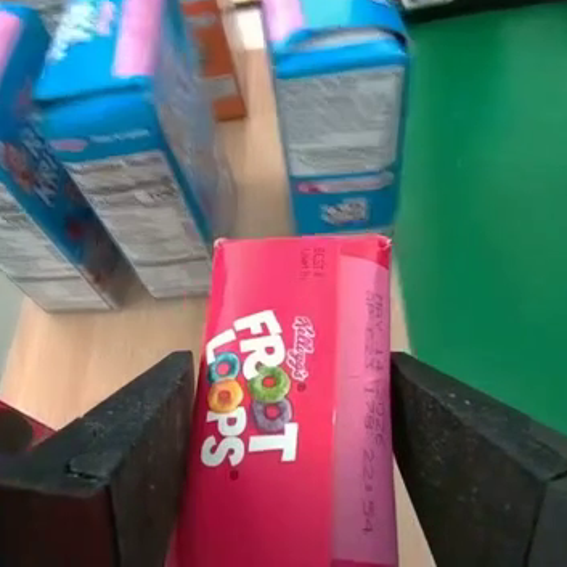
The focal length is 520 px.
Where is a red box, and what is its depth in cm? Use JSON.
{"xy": [289, 489], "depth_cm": 8.3}
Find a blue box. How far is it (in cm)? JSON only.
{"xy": [129, 132], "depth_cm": 16.5}
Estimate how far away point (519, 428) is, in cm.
7.1
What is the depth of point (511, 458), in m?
0.063
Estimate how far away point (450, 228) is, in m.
0.419
